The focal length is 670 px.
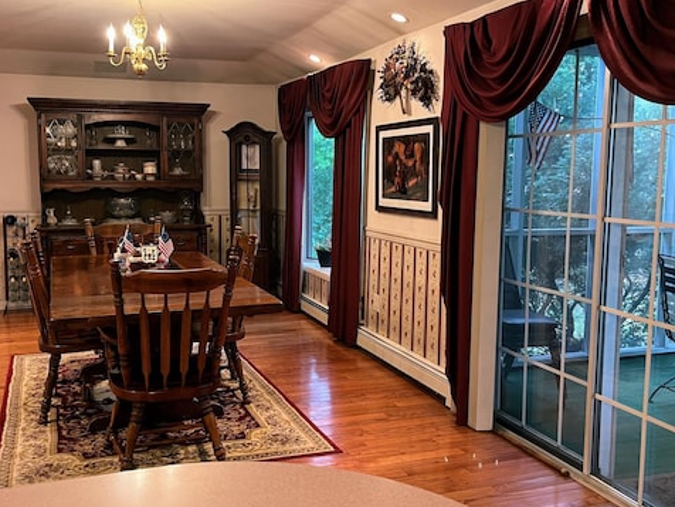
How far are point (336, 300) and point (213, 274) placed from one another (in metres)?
2.93

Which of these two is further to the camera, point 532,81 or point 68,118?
point 68,118

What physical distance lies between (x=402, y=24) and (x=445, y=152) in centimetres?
105

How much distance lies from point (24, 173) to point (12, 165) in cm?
14

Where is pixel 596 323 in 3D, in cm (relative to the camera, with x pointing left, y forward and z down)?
(-117, 311, 31)

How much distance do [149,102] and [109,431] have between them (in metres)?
4.10

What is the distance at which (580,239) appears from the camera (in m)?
3.26

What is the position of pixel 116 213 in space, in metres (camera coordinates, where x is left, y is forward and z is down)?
(2.28, 6.87, -0.41)

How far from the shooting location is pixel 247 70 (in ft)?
23.0

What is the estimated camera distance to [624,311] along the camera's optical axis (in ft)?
9.97

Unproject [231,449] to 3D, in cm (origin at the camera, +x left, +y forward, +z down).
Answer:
(54, 345, 100)

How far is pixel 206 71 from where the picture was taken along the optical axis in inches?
275

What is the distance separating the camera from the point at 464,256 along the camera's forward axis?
3.83 metres

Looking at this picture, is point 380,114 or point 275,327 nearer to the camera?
point 380,114

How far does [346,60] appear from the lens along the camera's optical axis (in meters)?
5.56

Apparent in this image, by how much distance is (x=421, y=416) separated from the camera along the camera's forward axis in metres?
4.00

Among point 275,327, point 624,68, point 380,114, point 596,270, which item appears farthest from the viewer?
point 275,327

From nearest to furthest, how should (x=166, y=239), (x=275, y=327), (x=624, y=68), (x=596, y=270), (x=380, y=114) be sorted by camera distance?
(x=624, y=68)
(x=596, y=270)
(x=166, y=239)
(x=380, y=114)
(x=275, y=327)

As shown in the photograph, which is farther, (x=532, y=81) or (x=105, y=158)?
(x=105, y=158)

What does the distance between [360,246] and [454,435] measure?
6.50ft

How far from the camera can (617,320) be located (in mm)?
3087

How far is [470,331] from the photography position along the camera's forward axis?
12.7ft

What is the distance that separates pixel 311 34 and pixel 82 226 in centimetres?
301
